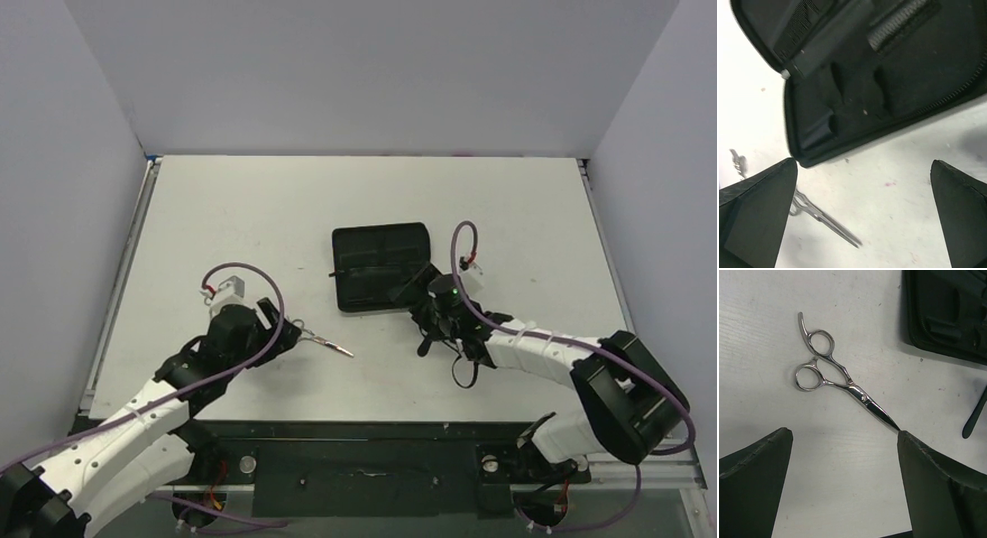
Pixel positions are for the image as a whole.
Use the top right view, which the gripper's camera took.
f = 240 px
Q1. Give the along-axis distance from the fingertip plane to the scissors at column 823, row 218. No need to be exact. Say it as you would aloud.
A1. thirty-one millimetres

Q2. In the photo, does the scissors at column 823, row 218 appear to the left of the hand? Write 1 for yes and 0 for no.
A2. 1

